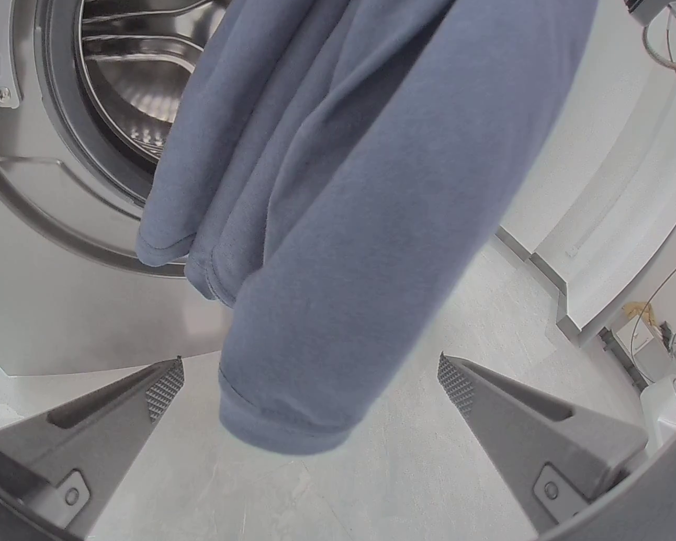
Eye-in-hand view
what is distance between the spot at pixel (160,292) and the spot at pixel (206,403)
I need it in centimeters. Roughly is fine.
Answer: 23 centimeters
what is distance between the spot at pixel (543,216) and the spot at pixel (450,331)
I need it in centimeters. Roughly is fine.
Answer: 179 centimeters
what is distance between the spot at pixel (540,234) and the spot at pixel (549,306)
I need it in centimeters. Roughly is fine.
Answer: 67 centimeters
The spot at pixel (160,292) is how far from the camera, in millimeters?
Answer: 260 millimeters
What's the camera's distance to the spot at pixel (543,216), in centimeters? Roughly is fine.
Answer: 192 centimeters
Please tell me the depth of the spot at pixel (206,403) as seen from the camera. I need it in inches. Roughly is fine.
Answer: 15 inches
